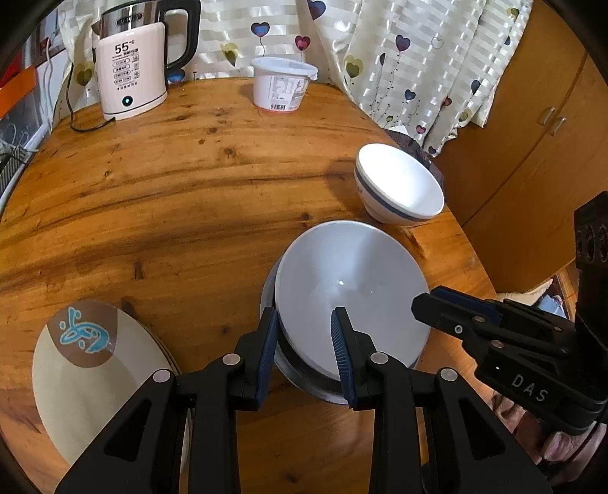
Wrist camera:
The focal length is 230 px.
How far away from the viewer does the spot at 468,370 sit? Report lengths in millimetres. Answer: 194 millimetres
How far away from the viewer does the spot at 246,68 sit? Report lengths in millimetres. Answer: 448 millimetres
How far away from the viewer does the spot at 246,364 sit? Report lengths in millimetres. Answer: 77 millimetres
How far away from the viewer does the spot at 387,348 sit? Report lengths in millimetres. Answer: 144 millimetres
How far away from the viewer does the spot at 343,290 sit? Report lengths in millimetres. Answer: 170 millimetres
